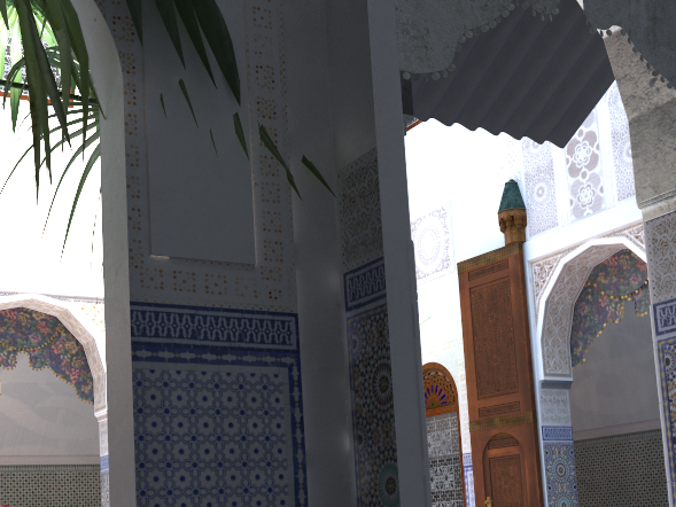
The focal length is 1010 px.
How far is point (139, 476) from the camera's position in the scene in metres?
2.03

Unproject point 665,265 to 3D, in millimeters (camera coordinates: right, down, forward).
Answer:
(946, 41, 3008)

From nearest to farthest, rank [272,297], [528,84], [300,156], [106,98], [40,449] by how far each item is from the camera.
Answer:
[106,98]
[272,297]
[300,156]
[528,84]
[40,449]

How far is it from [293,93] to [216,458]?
3.03ft

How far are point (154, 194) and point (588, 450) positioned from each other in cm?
772

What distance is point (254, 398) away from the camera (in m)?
2.23

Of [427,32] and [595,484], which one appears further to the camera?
[595,484]

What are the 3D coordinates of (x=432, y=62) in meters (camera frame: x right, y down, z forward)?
(0.21, -0.42, 2.38)

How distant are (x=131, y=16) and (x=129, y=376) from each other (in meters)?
0.77

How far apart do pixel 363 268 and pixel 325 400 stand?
32 cm

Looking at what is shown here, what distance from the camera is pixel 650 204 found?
120 inches

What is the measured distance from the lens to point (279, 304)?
7.64ft

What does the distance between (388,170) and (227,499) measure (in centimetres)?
79

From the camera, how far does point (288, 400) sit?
2274 millimetres

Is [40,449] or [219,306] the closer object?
[219,306]

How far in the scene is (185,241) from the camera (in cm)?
223

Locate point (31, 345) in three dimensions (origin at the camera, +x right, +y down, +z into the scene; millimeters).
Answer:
(-2143, 637, 6909)

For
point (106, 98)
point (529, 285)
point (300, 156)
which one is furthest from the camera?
point (529, 285)

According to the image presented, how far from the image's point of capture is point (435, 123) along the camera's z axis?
7853 mm

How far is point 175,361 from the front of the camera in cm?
215

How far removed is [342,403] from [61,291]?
4867 millimetres

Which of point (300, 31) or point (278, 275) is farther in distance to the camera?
point (300, 31)

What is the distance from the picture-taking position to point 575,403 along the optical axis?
30.8ft
